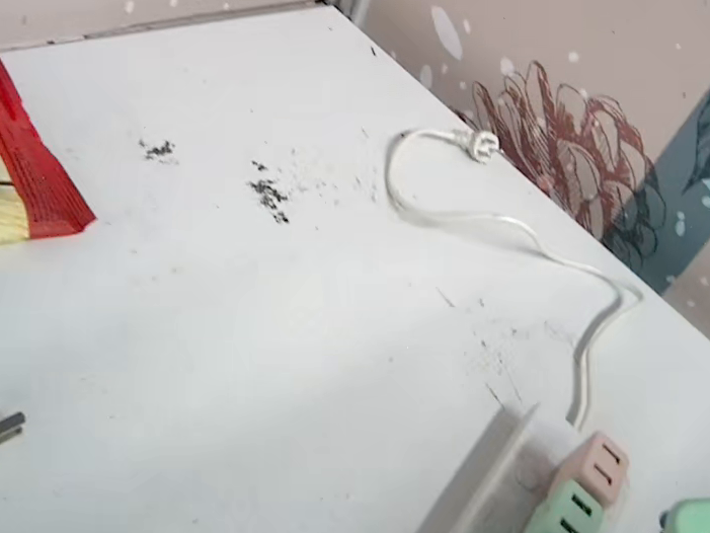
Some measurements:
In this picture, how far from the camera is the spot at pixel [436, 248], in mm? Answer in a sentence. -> The spot at pixel [436, 248] appears at a camera distance of 588 mm.
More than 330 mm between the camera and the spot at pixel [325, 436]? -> Yes.
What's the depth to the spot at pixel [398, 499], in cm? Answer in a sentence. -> The estimated depth of the spot at pixel [398, 499] from the camera is 42.8 cm.
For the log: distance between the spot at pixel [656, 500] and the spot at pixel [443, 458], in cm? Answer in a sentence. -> The spot at pixel [443, 458] lies at a distance from the spot at pixel [656, 500] of about 16.9 cm.
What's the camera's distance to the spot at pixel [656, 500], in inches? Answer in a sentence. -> The camera is separated from the spot at pixel [656, 500] by 19.5 in.
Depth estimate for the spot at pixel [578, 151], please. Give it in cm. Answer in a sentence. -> The spot at pixel [578, 151] has a depth from the camera of 72.4 cm.
